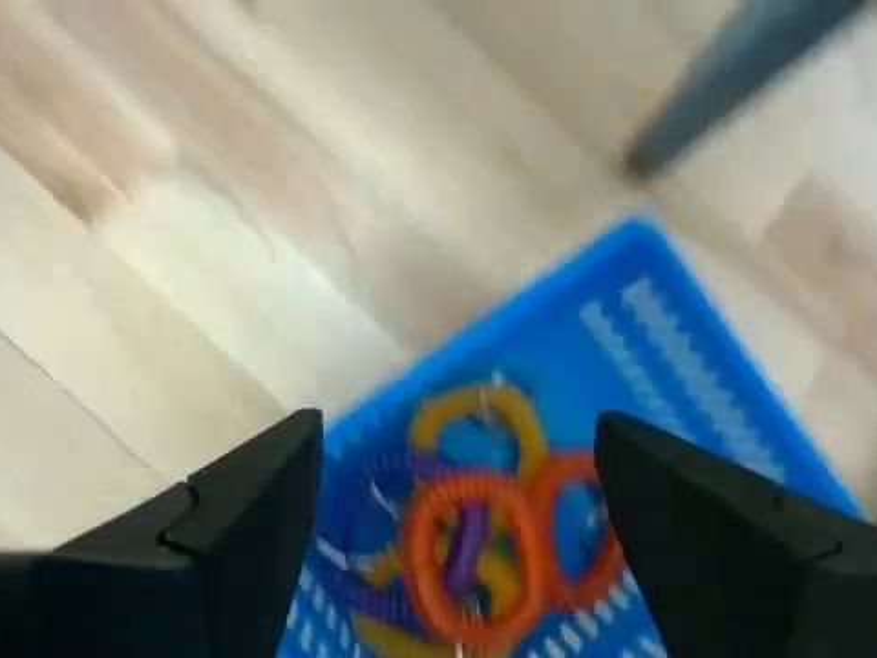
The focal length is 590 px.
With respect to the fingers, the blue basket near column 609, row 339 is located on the right.
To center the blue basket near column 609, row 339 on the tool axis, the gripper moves 6.2 cm to the right and 2.2 cm down.
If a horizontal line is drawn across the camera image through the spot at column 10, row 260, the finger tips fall below it.
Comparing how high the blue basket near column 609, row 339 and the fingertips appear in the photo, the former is higher.
